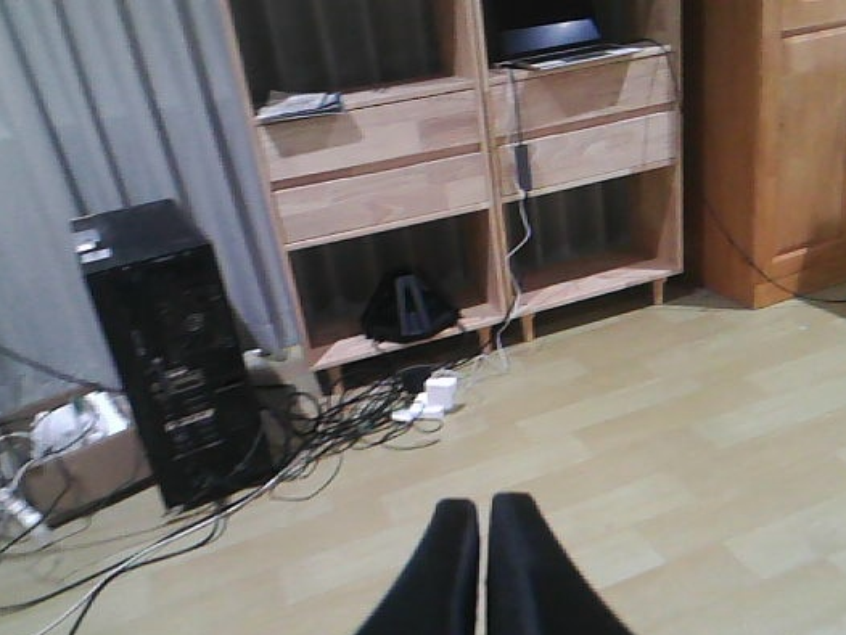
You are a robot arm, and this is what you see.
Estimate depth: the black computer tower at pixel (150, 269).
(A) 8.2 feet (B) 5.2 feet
B
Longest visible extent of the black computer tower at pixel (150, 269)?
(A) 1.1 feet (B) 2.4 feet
B
